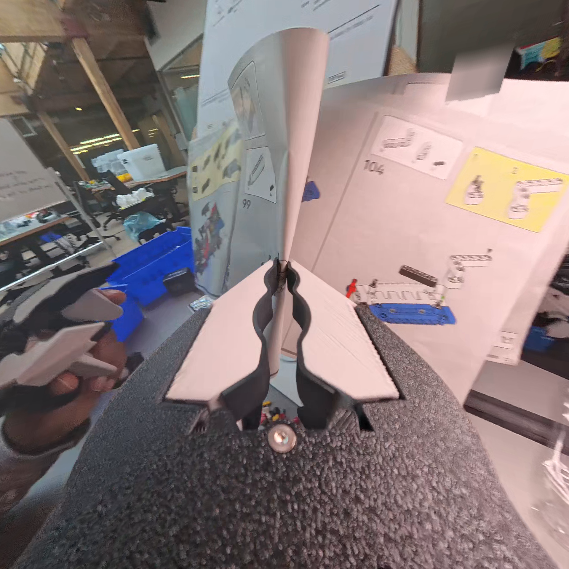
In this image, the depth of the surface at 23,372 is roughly 14.9 cm.
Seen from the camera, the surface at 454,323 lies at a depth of 17.7 cm.
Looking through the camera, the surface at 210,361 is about 7.3 cm away.
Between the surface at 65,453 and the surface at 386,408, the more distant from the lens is the surface at 65,453.
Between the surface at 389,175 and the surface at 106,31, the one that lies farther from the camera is the surface at 106,31.
